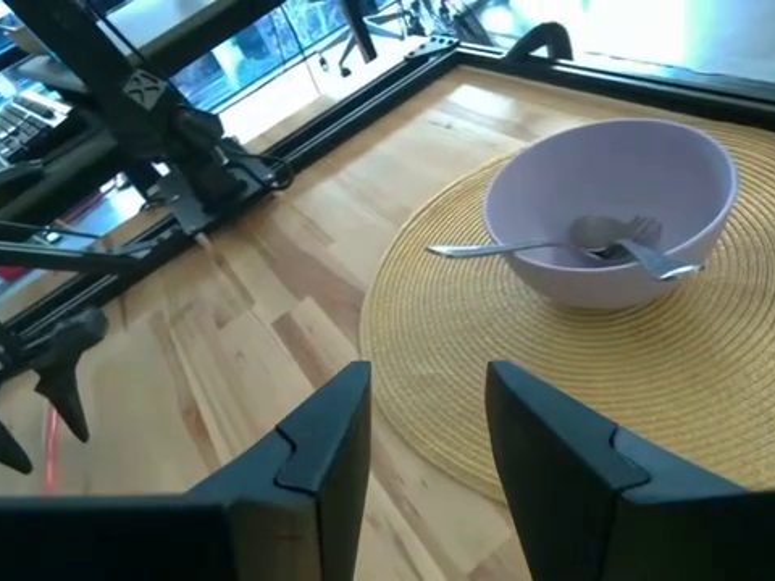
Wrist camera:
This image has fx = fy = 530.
Should the TCP slide left or right to align with the placemat at pixel column 740, row 370?
(A) right
(B) left
Answer: A
Along the approach direction, how far must the gripper still advance to reach the placemat at pixel column 740, row 370?
(A) 16.0 centimeters
(B) 8.2 centimeters
Answer: A
Would the thin metal utensil at pixel column 599, row 233 remain out ahead of the end effector after it moves 10 centimeters forward?
(A) No
(B) Yes
Answer: B
Does the thin metal utensil at pixel column 599, row 233 appear on the right-hand side relative to the gripper?
(A) No
(B) Yes
Answer: B
